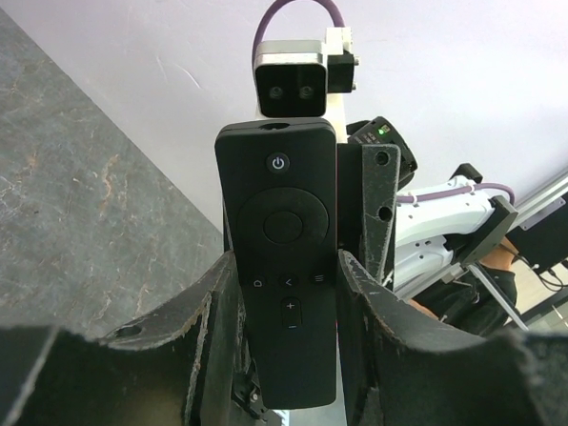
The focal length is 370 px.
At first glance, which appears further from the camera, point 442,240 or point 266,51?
point 442,240

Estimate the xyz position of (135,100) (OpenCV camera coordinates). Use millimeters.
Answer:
(-292, -222, 740)

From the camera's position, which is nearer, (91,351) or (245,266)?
(91,351)

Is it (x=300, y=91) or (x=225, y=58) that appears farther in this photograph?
(x=225, y=58)

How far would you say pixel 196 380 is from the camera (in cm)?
7.1

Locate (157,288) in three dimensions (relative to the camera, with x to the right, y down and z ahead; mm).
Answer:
(-173, 103, 514)

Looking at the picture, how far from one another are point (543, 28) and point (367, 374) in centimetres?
87.3

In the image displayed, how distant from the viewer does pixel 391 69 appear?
72.7 centimetres

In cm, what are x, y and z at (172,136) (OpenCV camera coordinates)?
(-22.5, -15.5, 76.1)

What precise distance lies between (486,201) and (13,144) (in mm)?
592

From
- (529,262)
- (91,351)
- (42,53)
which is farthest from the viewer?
(529,262)

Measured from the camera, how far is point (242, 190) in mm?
130

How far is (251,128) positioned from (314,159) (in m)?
0.02

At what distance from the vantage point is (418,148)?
2.561 feet

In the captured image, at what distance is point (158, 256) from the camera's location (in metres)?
0.56

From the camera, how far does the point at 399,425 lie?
0.06 meters

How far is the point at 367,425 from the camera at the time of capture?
80 millimetres

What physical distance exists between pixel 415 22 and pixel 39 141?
667 millimetres

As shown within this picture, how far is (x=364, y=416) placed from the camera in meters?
0.08

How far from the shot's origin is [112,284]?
0.45 metres

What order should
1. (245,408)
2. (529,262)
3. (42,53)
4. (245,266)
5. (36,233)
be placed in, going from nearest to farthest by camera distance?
(245,266) → (36,233) → (245,408) → (42,53) → (529,262)

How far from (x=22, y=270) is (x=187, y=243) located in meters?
0.30

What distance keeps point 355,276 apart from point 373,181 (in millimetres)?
101
